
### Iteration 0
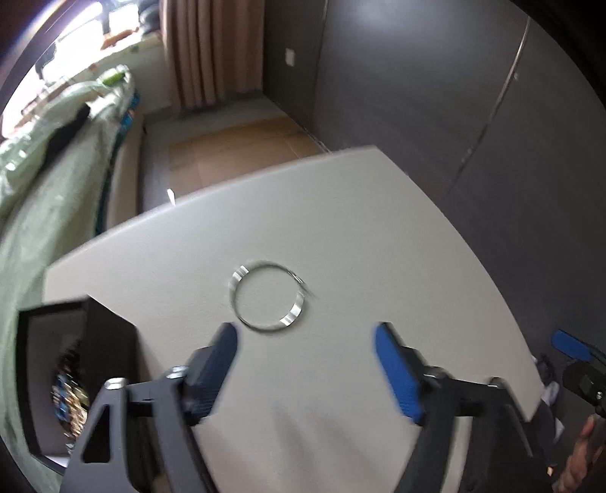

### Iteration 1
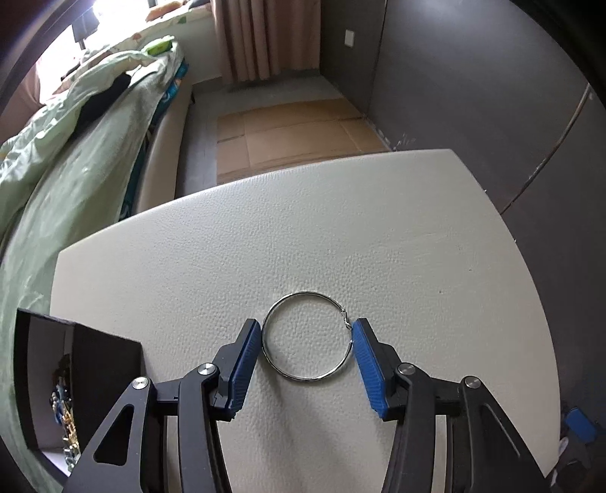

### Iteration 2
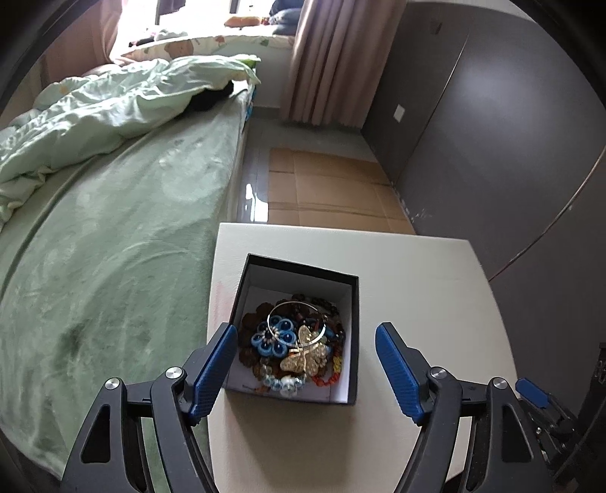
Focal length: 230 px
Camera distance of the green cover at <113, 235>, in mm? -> 233 mm
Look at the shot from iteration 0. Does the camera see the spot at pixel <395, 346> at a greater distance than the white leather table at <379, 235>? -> no
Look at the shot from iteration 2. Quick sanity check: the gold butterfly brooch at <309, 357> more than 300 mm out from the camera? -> no
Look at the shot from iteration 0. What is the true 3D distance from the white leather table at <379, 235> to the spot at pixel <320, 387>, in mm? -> 127 mm
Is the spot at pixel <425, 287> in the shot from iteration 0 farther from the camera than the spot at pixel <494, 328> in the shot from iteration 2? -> no
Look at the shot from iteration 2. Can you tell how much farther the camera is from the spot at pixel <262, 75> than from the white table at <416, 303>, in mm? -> 831 mm
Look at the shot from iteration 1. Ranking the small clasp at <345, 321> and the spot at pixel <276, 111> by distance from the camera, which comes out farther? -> the spot at pixel <276, 111>
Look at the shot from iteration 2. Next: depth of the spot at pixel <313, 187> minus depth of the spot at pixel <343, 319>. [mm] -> 818 mm
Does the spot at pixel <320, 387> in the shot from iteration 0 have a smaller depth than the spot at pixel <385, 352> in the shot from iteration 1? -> no
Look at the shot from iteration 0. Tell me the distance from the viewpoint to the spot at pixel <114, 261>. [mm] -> 155 mm
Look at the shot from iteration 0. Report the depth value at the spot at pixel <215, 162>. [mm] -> 868 mm
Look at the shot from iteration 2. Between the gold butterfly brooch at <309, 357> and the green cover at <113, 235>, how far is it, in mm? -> 288 mm
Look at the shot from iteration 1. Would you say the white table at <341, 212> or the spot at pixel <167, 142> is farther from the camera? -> the spot at pixel <167, 142>
